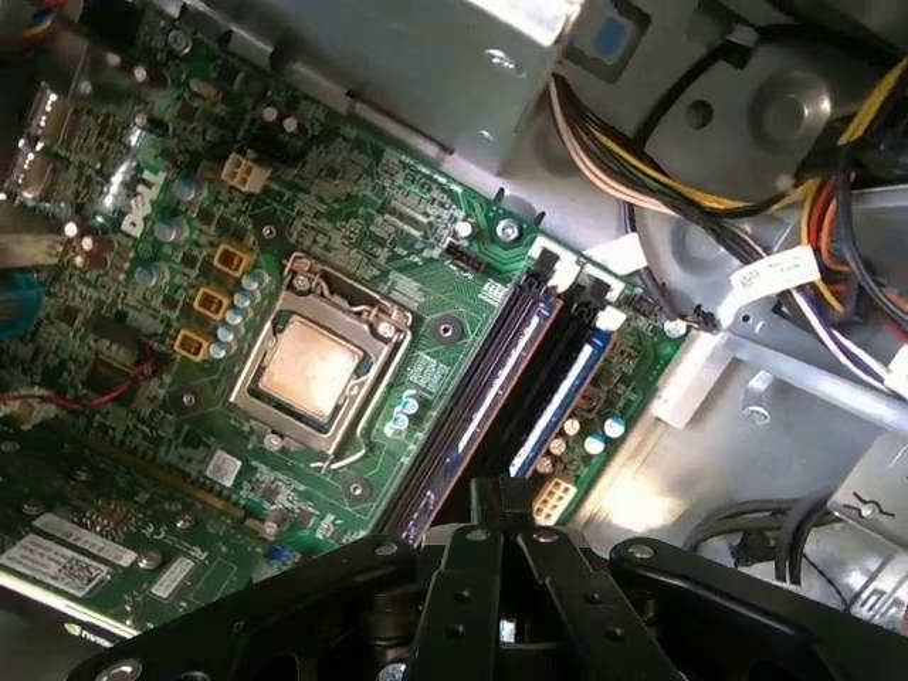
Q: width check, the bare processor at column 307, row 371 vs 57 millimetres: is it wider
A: no
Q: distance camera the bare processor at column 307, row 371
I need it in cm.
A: Roughly 21.3 centimetres from the viewpoint.
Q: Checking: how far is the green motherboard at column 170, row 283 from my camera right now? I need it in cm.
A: Somewhere near 21.3 centimetres.
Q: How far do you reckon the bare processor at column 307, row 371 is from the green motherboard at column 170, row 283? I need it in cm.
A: The distance is about 6.2 centimetres.
